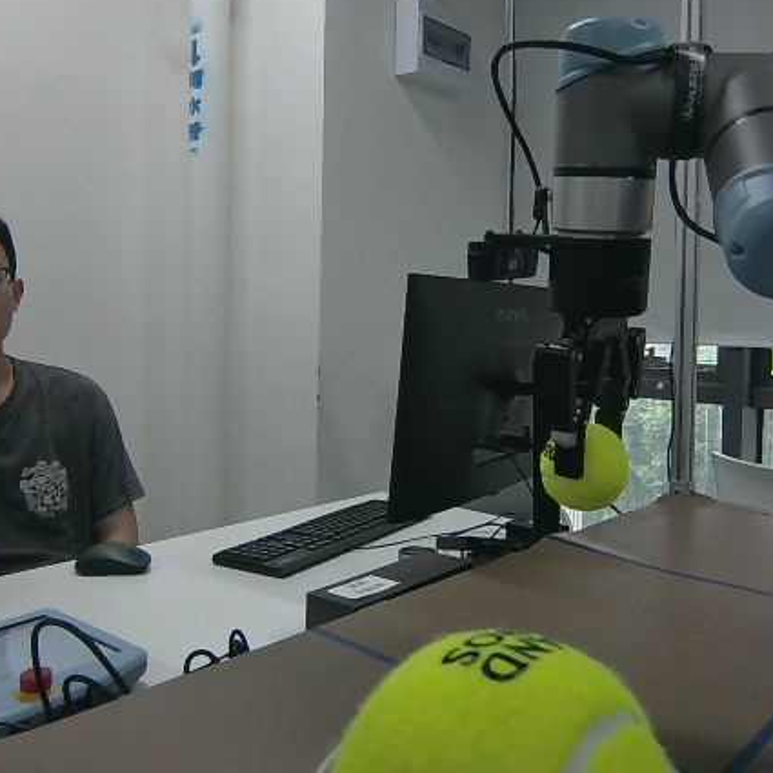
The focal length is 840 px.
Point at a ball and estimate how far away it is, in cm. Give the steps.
Position in the image: (602, 482)
Edges: (546, 487), (627, 452)
Span in pixels = sqrt((627 - 546)**2 + (487 - 452)**2) = 88 px
Real span ~ 6.5 cm
Distance from the camera = focal length * real span / span in pixels = 840 * 6.5 / 88 = 62.0 cm
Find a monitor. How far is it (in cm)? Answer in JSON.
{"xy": [473, 331], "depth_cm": 118.0}
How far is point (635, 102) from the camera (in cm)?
57.8
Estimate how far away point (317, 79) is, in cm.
243.8
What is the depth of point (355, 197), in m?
2.553
